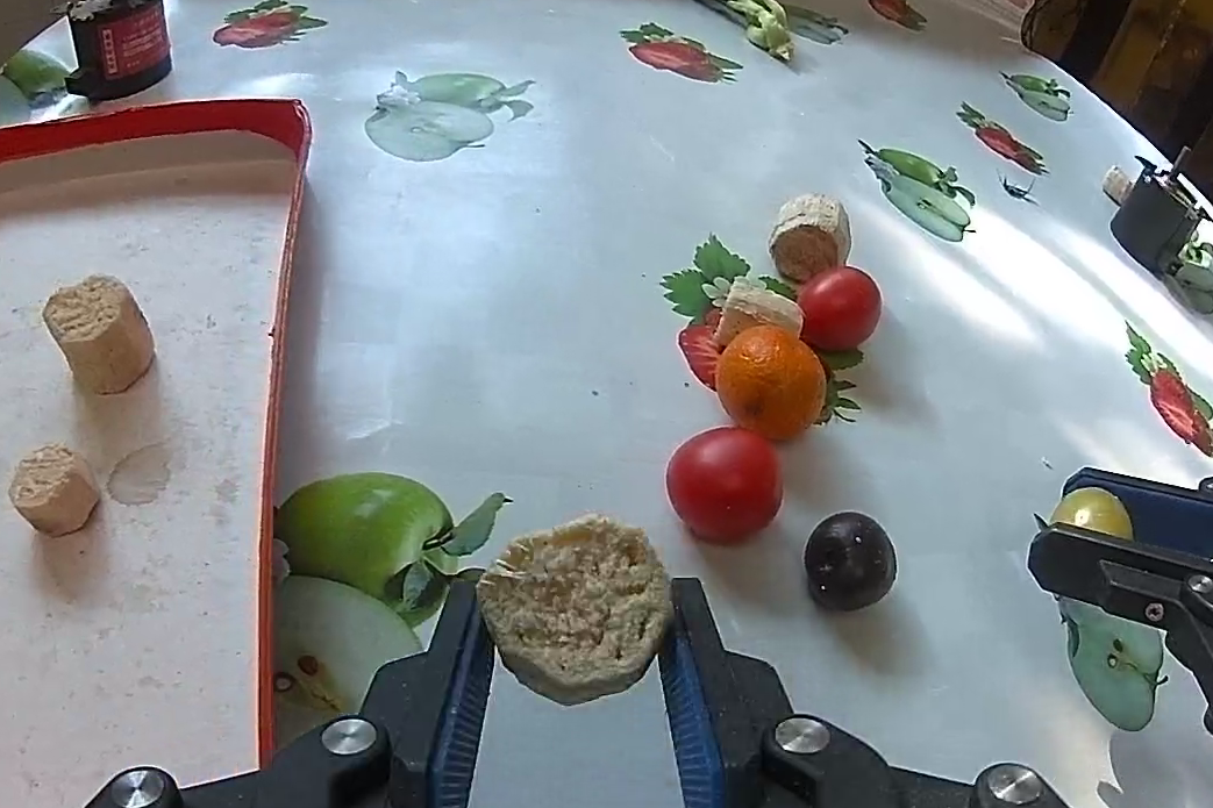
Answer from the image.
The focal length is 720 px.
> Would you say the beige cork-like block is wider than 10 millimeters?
Yes.
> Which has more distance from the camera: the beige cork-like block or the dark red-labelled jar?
The dark red-labelled jar is the more distant one.
